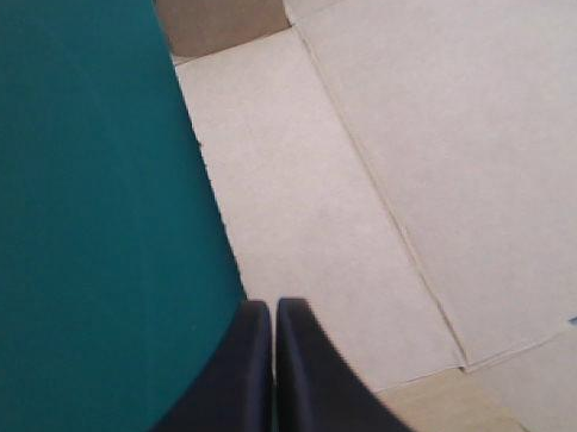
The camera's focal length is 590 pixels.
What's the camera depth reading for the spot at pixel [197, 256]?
14.4 inches
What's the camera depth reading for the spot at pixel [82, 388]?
13.9 inches
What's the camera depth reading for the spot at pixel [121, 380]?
13.7 inches
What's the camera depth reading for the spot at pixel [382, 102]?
14.6 inches
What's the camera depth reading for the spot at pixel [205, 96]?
16.1 inches
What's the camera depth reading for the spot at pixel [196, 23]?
16.3 inches
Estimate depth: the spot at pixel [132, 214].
15.3 inches
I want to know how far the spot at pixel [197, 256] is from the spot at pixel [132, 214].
2.3 inches
